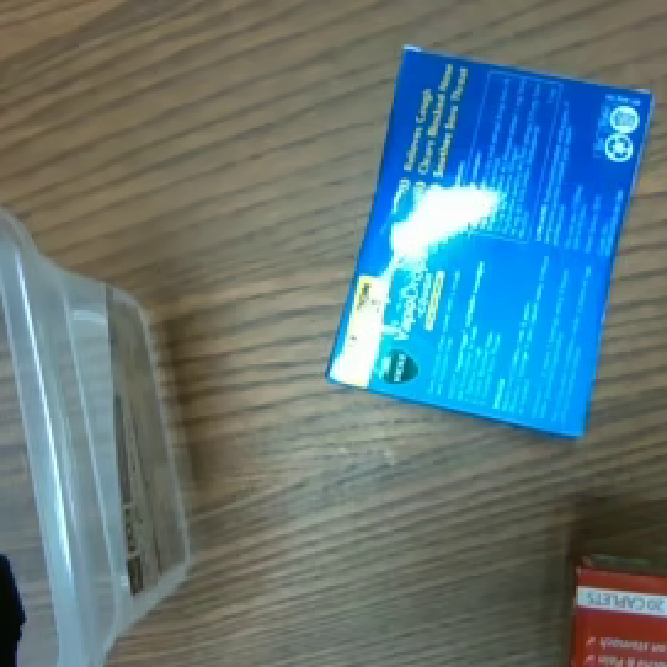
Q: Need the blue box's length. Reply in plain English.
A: Roughly 4.3 in.
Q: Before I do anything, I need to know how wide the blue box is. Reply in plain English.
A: It measures about 3.0 in.
